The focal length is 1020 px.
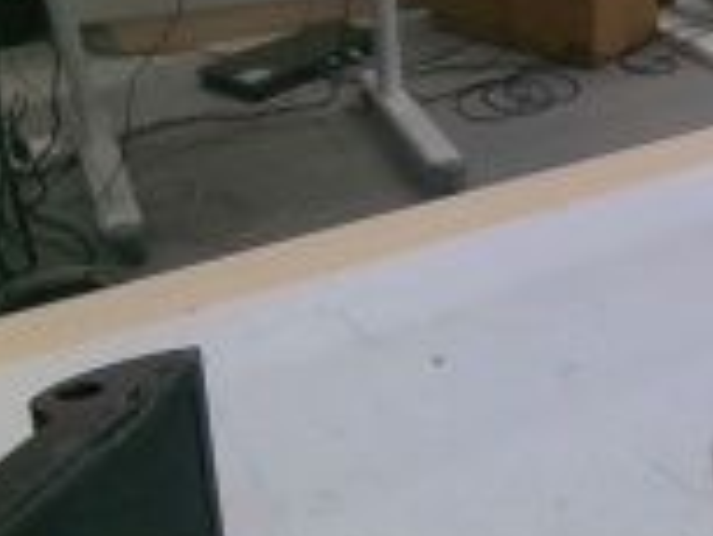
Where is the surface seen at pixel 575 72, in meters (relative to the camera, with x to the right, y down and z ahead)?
(0.513, -0.458, 2.349)

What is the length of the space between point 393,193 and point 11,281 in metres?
0.658

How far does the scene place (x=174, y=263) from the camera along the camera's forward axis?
1.820 metres

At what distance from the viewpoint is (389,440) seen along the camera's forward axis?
408 mm

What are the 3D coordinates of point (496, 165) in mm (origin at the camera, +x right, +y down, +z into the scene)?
(276, -199, 1975)

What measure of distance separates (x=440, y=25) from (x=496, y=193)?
2142 mm

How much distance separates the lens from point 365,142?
2.155 meters

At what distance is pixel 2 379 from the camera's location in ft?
1.559

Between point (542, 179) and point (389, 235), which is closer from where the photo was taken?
point (389, 235)

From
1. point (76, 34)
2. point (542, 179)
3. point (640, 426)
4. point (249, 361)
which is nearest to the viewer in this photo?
point (640, 426)

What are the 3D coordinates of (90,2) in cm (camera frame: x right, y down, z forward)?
(-45.6, -47.4, 200.9)

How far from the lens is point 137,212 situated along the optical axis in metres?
1.869

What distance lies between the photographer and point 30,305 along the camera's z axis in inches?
69.12

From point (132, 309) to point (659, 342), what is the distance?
0.814 feet

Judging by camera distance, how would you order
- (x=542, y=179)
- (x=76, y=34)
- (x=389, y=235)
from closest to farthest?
(x=389, y=235) → (x=542, y=179) → (x=76, y=34)

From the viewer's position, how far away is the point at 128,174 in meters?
2.122

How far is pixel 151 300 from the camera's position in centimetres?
51.6

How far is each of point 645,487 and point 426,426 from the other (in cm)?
9.4

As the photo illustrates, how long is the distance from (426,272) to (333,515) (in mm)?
166

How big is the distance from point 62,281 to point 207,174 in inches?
16.11

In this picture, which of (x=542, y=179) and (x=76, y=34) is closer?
(x=542, y=179)

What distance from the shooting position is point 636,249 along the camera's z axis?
510 mm

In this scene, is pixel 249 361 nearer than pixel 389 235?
Yes
